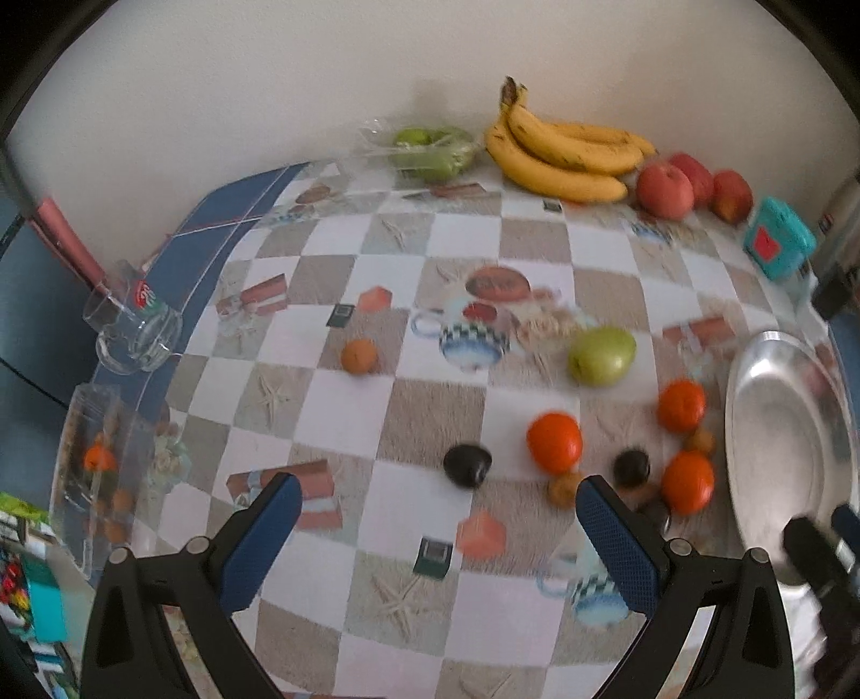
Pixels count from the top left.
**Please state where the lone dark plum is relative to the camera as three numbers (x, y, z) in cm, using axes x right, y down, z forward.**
(1.9, 5.1, 18.6)

